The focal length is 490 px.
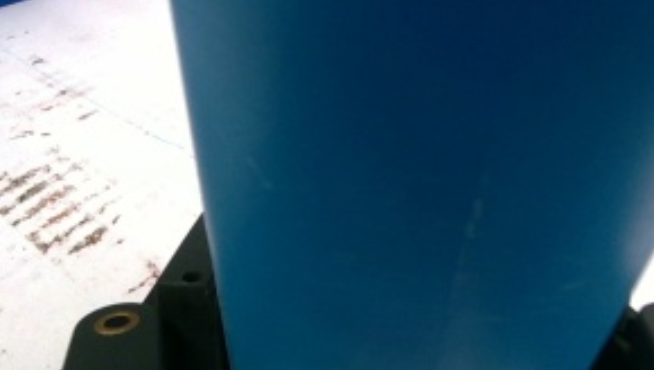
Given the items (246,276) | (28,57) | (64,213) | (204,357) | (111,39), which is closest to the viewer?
(246,276)

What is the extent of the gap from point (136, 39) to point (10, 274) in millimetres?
205

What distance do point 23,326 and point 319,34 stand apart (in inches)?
6.94

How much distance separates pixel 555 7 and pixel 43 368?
17.6 centimetres

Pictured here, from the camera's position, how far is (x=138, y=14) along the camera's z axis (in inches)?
14.57

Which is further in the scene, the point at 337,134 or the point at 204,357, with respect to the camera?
the point at 204,357

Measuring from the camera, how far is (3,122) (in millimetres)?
257

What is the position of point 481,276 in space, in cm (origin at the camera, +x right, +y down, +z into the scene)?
(1.5, 0.9, 4.7)

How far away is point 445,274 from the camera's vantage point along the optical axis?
0.155ft

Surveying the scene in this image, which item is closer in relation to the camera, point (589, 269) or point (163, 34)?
point (589, 269)

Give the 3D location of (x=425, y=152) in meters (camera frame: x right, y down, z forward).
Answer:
(0.008, -0.003, 0.040)

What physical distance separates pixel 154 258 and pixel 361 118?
171 millimetres

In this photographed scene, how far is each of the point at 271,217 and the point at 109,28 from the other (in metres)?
0.356

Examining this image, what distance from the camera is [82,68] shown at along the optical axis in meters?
0.303

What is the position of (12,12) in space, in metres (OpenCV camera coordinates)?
(-0.235, -0.129, 0.366)

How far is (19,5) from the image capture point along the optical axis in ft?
1.234

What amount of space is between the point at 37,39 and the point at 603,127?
0.379m

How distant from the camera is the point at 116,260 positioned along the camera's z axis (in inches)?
7.45

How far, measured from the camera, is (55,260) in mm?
187

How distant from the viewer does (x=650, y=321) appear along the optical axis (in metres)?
0.070

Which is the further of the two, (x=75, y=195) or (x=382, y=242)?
(x=75, y=195)

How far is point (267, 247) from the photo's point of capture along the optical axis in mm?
51

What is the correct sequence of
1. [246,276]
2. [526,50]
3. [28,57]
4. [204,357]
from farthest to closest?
[28,57], [204,357], [246,276], [526,50]
